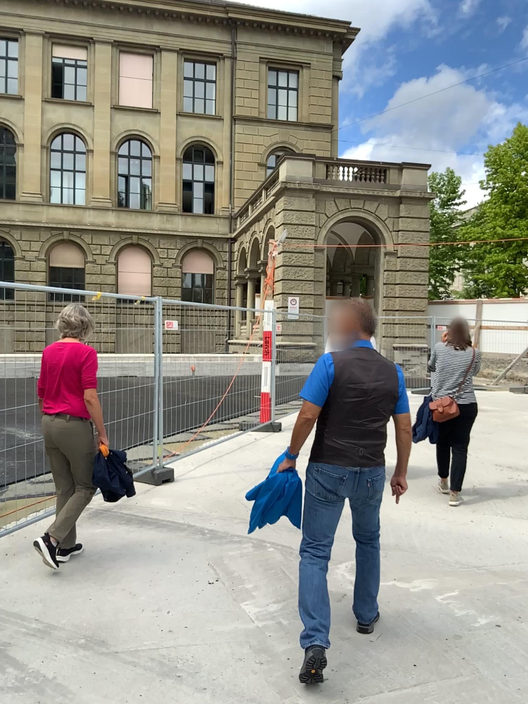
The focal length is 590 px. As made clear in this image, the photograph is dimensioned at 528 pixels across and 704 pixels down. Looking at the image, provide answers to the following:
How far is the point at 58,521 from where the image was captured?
157 inches

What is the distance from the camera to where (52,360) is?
4.00m

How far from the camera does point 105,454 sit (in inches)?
159

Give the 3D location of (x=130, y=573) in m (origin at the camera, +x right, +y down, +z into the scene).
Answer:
(-0.87, 1.45, 3.87)

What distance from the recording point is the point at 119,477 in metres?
4.02

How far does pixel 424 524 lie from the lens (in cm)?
475

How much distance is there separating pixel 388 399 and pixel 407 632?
1.27 meters

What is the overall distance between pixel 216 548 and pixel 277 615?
1.04 metres

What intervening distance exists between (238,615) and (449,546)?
1771 millimetres

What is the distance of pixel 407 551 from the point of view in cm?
418

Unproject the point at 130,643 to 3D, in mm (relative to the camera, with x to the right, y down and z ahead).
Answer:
(-682, 1488, 3035)

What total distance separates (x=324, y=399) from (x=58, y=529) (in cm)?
224

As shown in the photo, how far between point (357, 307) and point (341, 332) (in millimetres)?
155

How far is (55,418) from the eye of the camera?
4020 millimetres

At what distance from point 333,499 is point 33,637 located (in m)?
1.75

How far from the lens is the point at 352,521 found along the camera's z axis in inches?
117

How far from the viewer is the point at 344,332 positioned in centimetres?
293

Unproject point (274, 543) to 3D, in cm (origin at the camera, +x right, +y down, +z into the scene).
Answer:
(8, 141, 436)
